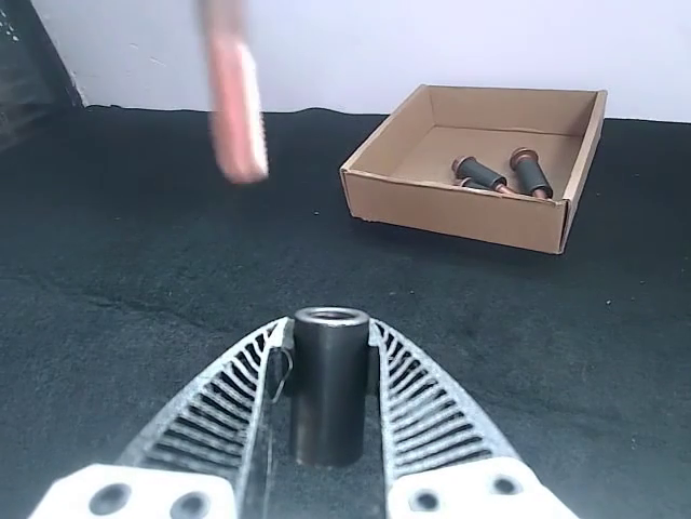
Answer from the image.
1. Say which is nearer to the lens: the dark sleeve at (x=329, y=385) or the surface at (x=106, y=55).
The dark sleeve at (x=329, y=385).
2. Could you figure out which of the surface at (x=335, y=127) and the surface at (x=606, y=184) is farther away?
The surface at (x=335, y=127).
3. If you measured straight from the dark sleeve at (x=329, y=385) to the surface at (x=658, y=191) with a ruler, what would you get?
About 30.9 cm.
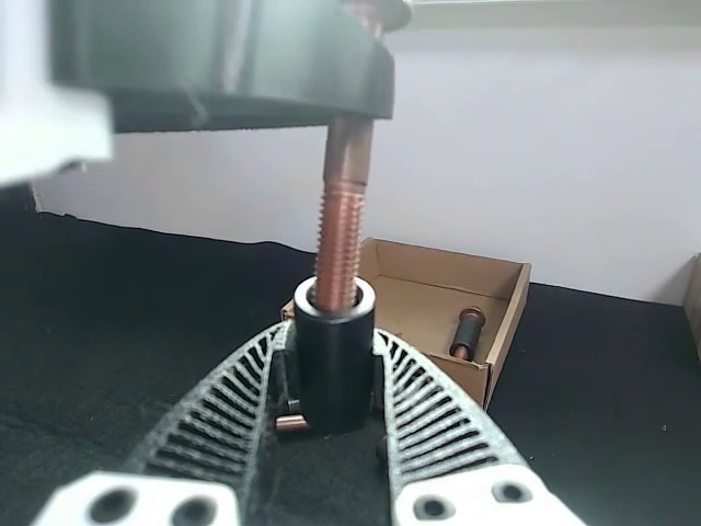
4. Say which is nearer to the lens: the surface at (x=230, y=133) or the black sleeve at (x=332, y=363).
The black sleeve at (x=332, y=363).
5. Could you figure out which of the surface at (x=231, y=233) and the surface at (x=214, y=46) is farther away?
The surface at (x=231, y=233).
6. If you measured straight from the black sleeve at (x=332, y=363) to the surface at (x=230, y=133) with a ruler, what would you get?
About 45.9 cm.
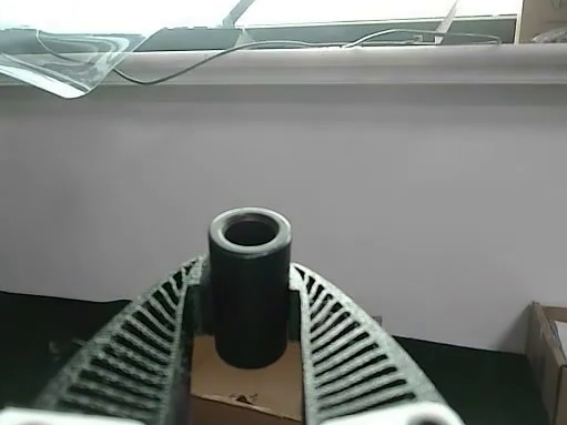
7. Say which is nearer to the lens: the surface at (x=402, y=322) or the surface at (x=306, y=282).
The surface at (x=306, y=282).
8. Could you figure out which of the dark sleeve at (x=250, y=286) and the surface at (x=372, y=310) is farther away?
The surface at (x=372, y=310).
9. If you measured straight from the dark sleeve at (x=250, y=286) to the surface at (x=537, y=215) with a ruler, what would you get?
About 38.7 cm.
